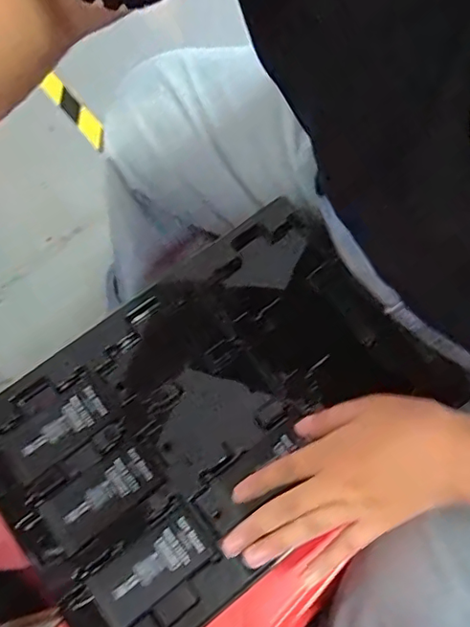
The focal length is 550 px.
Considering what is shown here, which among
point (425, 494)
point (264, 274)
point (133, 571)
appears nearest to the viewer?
point (425, 494)

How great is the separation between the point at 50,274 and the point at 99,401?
0.79 m

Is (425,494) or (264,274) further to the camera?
(264,274)

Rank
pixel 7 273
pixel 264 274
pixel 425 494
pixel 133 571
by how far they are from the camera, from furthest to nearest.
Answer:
pixel 7 273 → pixel 264 274 → pixel 133 571 → pixel 425 494

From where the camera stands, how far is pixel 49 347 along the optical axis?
1.10 metres

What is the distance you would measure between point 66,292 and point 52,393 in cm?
77.0

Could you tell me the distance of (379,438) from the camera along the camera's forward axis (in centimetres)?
34.9

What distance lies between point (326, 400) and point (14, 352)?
2.734 ft

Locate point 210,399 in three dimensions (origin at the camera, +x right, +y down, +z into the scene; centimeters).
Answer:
(-1.9, 6.7, 41.9)

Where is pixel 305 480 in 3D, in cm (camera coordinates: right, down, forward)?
(4.8, 11.3, 36.4)

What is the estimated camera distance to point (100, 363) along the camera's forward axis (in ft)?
1.42

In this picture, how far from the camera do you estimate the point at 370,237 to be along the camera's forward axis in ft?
1.32

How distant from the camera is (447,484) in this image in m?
0.32

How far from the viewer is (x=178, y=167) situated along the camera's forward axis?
581mm

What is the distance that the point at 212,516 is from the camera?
0.38 m

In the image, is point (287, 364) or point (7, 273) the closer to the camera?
point (287, 364)

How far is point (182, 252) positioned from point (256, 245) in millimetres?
162

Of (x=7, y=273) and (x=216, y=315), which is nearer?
(x=216, y=315)

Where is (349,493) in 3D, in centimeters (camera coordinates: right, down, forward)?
(7.5, 11.7, 34.8)

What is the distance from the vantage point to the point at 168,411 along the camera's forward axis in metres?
0.42

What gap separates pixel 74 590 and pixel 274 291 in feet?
0.88

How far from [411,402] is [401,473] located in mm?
47

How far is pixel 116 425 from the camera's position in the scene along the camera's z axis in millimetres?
413
